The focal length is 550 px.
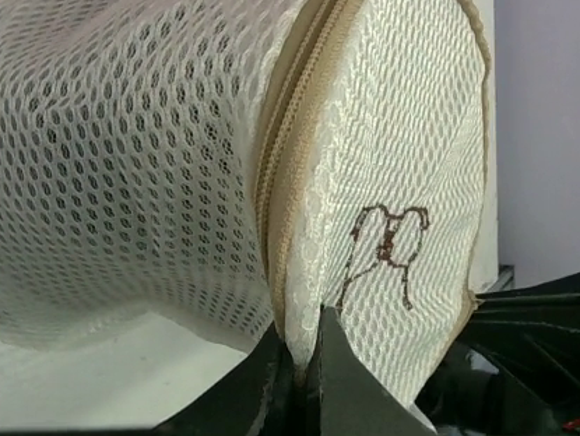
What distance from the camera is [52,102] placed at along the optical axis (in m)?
0.140

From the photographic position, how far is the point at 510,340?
0.261 m

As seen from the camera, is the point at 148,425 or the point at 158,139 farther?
the point at 148,425

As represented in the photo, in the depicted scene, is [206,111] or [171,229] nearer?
[206,111]

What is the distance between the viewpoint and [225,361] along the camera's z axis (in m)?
0.335

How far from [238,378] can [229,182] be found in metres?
0.046

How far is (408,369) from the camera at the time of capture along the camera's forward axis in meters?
0.187

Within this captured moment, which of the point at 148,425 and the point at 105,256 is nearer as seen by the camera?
the point at 105,256

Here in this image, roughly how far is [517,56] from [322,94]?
71.2cm

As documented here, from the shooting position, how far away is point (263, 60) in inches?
4.32

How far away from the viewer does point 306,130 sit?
0.109 meters

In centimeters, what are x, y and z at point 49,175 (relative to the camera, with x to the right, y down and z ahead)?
(-6.2, -1.1, 14.8)

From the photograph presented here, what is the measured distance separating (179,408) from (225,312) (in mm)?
182

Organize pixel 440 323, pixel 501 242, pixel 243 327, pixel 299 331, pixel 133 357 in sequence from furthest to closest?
pixel 501 242 → pixel 133 357 → pixel 440 323 → pixel 243 327 → pixel 299 331

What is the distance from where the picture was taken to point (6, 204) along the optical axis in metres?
0.161

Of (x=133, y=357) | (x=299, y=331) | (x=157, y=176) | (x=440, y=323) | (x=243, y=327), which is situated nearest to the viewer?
(x=299, y=331)

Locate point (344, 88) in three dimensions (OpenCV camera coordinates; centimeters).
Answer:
(1.2, -2.8, 11.8)

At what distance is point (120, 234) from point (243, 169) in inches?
1.92

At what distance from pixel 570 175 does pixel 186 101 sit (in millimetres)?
730

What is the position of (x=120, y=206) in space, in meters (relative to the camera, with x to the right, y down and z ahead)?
(-0.042, -0.003, 0.141)

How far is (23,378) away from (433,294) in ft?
0.579

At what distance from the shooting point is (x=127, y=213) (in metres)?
0.142

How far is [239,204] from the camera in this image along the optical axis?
0.408ft
